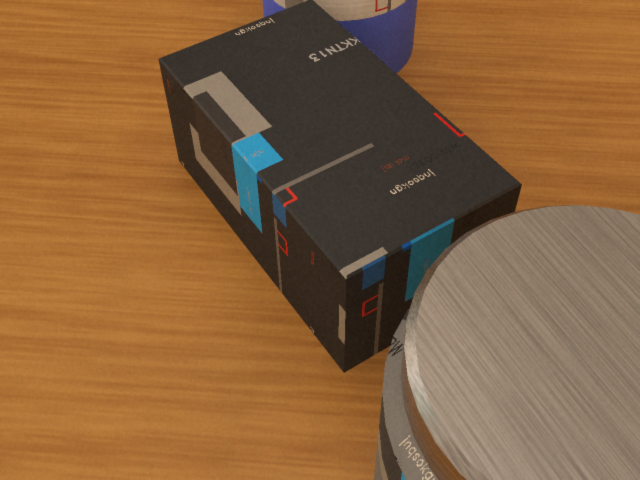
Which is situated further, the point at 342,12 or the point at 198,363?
the point at 342,12

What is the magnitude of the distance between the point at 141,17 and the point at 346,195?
220 millimetres

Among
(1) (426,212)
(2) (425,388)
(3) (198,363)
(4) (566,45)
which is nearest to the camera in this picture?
(2) (425,388)

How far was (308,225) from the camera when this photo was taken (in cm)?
26.4

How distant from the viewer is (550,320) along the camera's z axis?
6.34 inches

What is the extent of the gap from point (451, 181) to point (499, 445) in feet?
0.471

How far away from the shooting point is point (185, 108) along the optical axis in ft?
1.046

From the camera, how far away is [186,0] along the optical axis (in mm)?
445

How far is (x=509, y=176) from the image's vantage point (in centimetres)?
27.7

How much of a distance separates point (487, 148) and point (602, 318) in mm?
216

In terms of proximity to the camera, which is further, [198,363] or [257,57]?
[257,57]

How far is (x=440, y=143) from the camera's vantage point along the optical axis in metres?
0.287

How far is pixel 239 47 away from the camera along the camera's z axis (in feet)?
1.062

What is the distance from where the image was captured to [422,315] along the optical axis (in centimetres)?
16.2

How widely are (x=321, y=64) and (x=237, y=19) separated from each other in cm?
13.4

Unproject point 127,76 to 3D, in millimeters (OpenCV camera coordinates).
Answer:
(-96, -81, 404)

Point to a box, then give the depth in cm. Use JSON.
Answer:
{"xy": [328, 170], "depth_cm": 27.9}

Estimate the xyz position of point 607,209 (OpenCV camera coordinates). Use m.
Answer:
(0.064, -0.007, 0.180)
